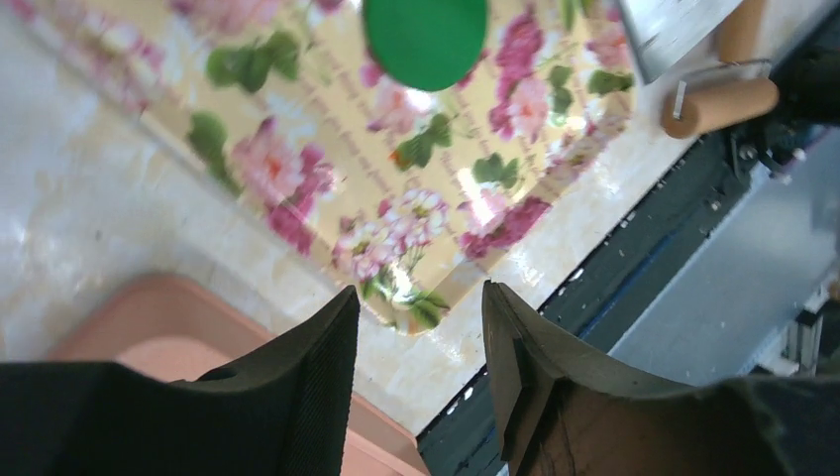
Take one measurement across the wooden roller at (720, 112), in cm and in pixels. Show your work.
Physical span ≈ 2.9 cm
Endpoints: (715, 88), (723, 126)
Span in the image = √((723 - 715)² + (126 - 88)²) = 39 px
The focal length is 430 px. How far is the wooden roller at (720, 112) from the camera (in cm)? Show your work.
Depth = focal length · physical span / span in the image = 430 · 2.9 / 39 = 32.0 cm
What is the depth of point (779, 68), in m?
0.38
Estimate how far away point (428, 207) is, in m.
0.24
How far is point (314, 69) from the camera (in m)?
0.18
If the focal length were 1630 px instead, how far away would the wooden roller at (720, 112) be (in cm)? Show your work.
Depth = focal length · physical span / span in the image = 1630 · 2.9 / 39 = 121.2 cm
